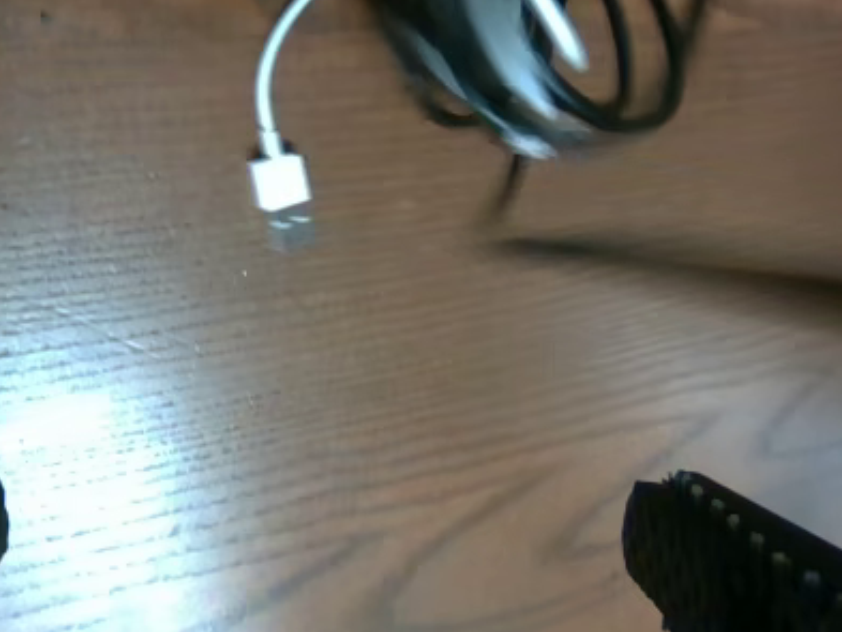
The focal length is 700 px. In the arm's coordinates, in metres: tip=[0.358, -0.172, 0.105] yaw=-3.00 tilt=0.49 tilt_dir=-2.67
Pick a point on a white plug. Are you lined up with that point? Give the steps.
White plug: pixel (283, 185)
Where the gripper would land: (129, 274)
Gap right in the image ≈ 0.046 m
Gap up in the image ≈ 0.023 m
Image right, in the arm's axes = (cos(yaw), sin(yaw)) = (cos(-3.00), sin(-3.00)) = (-0.990, -0.141)
Image up, in the arm's axes = (-sin(yaw), cos(yaw)) = (0.141, -0.990)
Move = gap right × image right + gap up × image up = 0.046 × (-0.990, -0.141) + 0.023 × (0.141, -0.990) = (-0.042, -0.029) m
Goal = tip + move = (0.358, -0.172) + (-0.042, -0.029) = (0.316, -0.201) m
Distance to move = √((-0.042)² + (-0.029)²) = 0.051 m
Lined up (within 0.02 m)? 0.051 ≥ 0.02, so no
